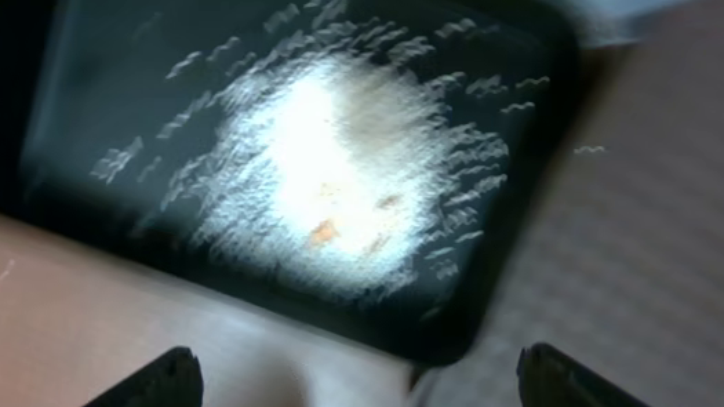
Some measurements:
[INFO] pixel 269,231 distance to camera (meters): 0.25
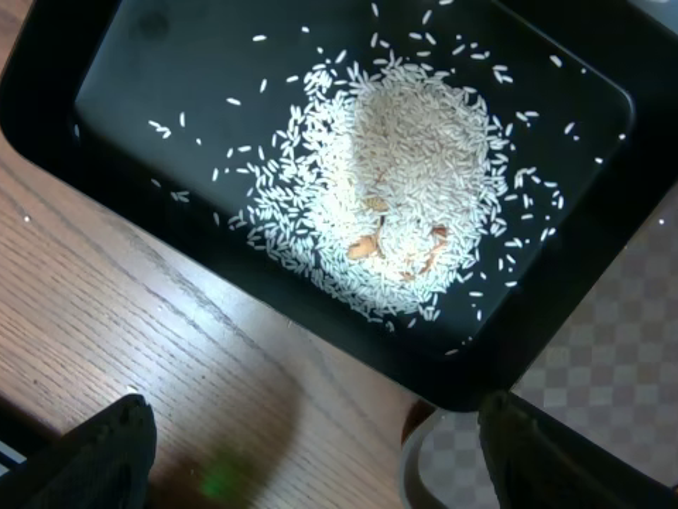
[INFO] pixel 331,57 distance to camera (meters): 0.23
